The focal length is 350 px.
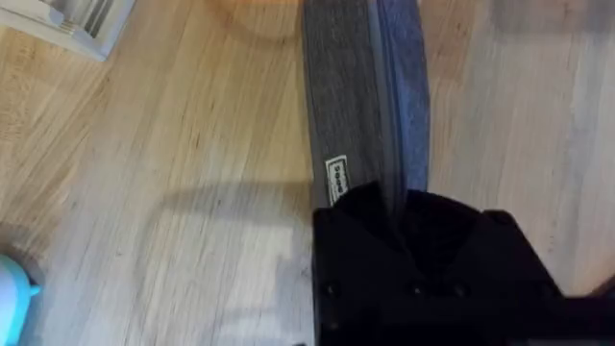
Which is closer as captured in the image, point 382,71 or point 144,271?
point 382,71

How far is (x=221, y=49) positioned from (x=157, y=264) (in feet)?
0.58

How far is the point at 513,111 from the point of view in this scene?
0.28m

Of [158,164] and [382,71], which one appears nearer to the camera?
[382,71]

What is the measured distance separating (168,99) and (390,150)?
0.19 metres

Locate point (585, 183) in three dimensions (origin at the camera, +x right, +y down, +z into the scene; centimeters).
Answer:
(22.4, 0.5, 27.8)

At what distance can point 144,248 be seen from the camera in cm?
26.4

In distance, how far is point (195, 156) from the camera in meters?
0.27

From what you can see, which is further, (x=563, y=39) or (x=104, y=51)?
(x=563, y=39)

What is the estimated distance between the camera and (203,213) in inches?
10.54

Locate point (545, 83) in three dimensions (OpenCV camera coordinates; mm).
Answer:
(198, -77, 288)

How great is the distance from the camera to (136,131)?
27.5 centimetres

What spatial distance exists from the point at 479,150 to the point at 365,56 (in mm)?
141

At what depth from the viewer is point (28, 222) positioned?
26.4 cm

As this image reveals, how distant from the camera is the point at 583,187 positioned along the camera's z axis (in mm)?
278

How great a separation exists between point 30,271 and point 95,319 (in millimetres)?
61

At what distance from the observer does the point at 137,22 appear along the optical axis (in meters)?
0.29
